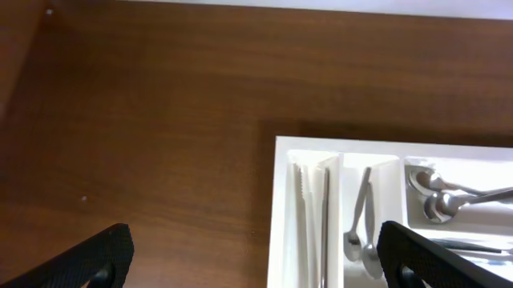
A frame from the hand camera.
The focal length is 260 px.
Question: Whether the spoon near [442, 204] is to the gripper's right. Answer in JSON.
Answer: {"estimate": true}

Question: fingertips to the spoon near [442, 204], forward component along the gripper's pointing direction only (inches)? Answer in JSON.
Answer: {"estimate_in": 8.7}

